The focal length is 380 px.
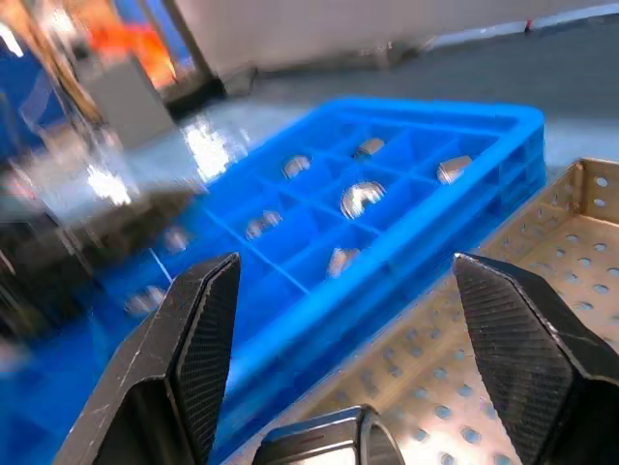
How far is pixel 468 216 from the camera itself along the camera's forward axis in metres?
0.205

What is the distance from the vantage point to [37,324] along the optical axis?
5.99 inches

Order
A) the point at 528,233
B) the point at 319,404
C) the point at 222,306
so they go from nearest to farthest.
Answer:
the point at 222,306
the point at 319,404
the point at 528,233

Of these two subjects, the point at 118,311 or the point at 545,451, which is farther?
the point at 118,311

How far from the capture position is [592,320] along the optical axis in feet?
0.593

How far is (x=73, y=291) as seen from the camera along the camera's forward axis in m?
0.162

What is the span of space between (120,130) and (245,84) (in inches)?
12.32

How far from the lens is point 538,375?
6.7 centimetres

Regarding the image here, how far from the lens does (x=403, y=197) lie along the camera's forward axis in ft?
0.854

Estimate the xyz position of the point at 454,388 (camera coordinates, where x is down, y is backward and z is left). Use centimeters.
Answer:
(7.2, -17.8, -7.0)

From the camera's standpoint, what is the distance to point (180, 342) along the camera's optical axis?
0.063 metres

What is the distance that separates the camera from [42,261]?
0.503 feet

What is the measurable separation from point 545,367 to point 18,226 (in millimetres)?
187

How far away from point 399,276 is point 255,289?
91 millimetres

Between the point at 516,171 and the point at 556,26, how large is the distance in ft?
1.296

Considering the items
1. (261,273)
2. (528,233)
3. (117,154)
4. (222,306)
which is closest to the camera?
(222,306)

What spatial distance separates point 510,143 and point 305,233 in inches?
5.67

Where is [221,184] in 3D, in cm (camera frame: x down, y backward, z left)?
(-4.7, -35.7, 7.8)

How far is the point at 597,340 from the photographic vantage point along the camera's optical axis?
6.3 cm

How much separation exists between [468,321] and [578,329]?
32 millimetres

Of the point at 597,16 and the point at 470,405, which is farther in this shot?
the point at 597,16

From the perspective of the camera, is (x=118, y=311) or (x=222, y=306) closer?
(x=222, y=306)

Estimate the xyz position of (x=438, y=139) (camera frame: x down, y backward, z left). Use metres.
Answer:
(-0.073, -0.289, -0.102)
